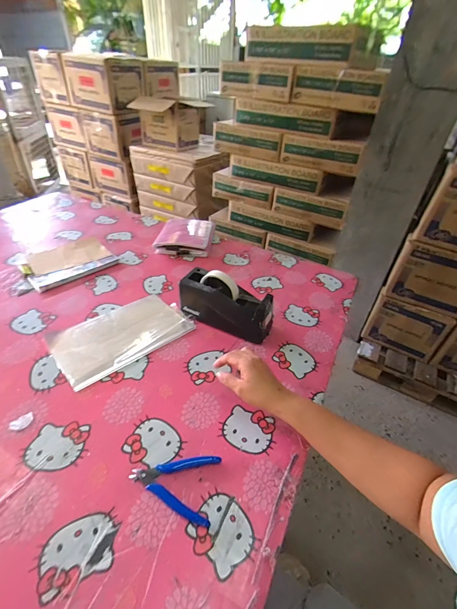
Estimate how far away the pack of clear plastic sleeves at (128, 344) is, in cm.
63.6
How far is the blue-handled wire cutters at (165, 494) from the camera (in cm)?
42.0
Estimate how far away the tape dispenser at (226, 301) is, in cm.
64.0
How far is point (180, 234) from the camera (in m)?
0.933
